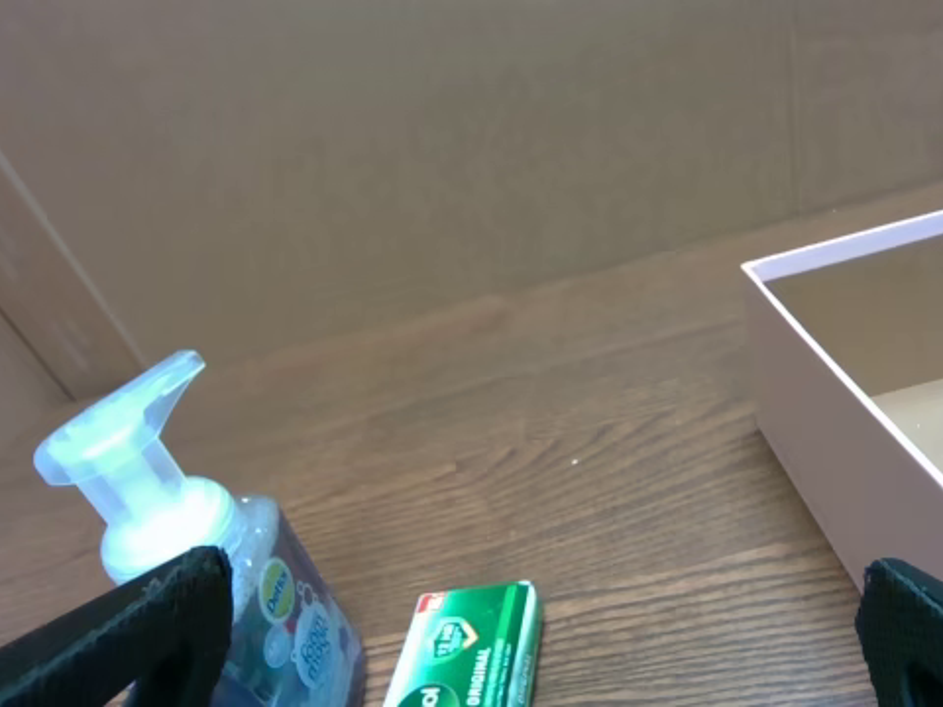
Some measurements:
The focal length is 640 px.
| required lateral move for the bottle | left |
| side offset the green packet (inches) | left: 1.3 |
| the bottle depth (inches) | 8.0 |
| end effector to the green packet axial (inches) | 4.2 |
